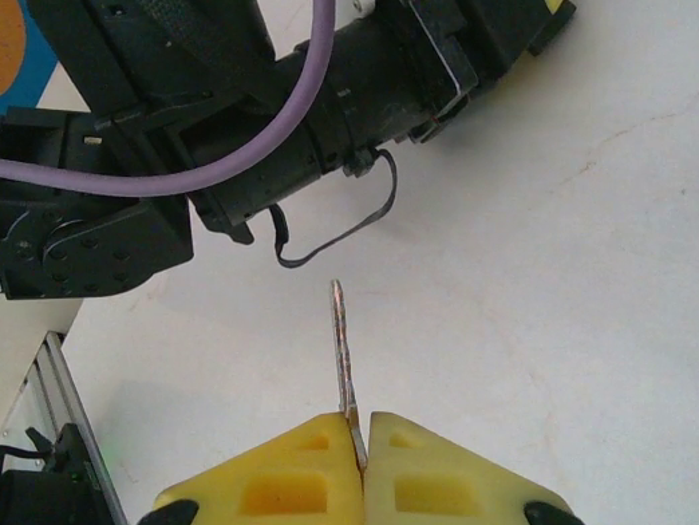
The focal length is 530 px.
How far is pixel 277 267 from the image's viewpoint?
0.385m

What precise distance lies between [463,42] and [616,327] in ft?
0.462

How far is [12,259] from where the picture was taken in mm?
207

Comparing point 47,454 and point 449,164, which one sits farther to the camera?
point 47,454

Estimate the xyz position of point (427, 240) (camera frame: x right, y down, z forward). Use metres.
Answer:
(0.044, -0.012, 0.292)

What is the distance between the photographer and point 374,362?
29.0 cm

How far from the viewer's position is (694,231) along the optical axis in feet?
0.650

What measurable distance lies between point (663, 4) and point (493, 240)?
0.438ft

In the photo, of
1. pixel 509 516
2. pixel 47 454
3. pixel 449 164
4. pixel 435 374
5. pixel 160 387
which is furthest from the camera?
pixel 47 454

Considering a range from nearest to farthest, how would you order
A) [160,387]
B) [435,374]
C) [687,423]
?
[687,423]
[435,374]
[160,387]

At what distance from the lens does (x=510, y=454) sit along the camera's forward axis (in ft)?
0.721

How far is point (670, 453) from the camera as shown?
181 mm

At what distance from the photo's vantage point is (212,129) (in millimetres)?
210

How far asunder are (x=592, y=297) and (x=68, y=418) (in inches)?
21.78

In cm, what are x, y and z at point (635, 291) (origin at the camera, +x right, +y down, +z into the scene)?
(11.3, 1.1, 20.6)

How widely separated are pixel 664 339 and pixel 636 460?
0.045 m

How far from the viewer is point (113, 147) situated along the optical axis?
7.82 inches

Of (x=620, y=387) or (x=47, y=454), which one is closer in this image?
(x=620, y=387)

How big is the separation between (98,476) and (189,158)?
386 millimetres

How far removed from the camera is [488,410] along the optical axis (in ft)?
0.767

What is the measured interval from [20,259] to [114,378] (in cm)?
34.8

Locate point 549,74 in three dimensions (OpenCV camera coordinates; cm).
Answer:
(10.5, -9.8, 27.0)

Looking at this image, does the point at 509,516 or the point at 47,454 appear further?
the point at 47,454
